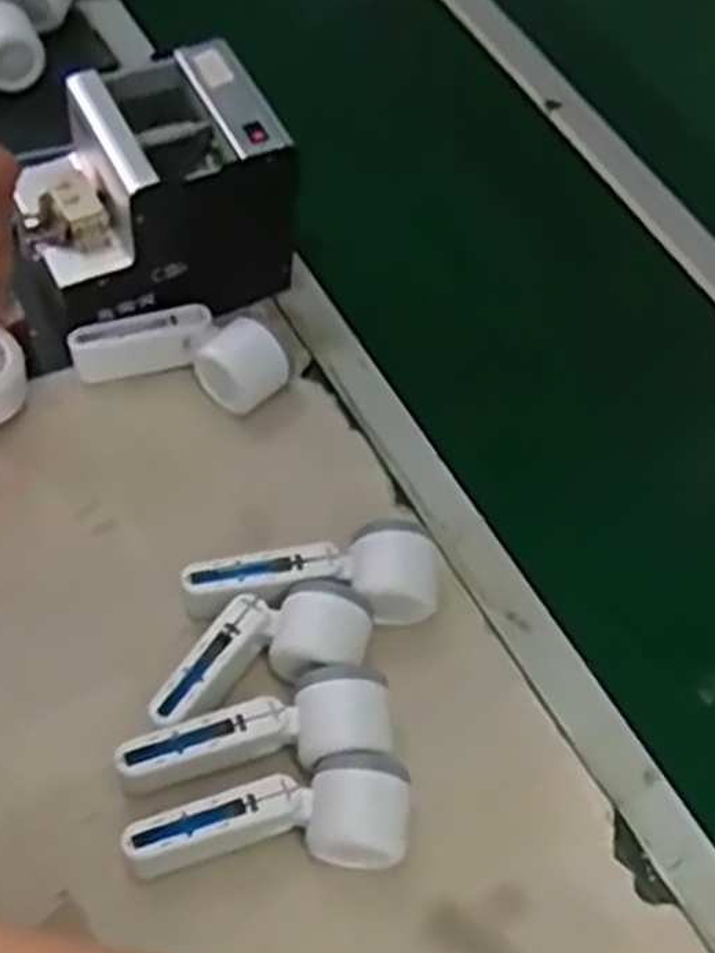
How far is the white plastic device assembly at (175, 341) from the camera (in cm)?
79.6
